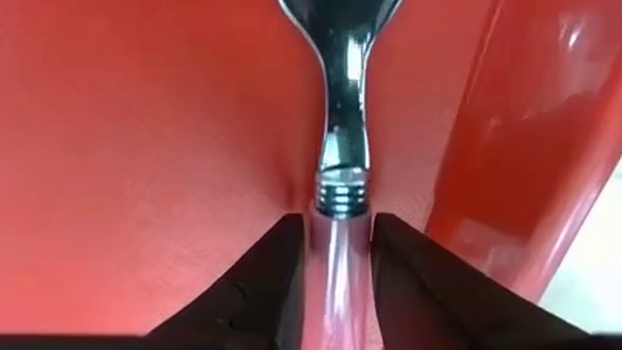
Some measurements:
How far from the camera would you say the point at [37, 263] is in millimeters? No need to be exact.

It's roughly 107 millimeters from the lens.

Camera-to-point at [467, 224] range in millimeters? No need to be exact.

Close to 109 millimeters.

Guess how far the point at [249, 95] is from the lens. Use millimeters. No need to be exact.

Roughly 91 millimeters.

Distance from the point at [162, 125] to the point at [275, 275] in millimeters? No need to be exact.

Roughly 38 millimeters in a straight line.

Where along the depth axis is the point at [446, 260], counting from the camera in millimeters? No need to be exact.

It's roughly 82 millimeters from the lens.

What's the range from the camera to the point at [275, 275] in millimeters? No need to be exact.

Estimated at 73 millimeters.

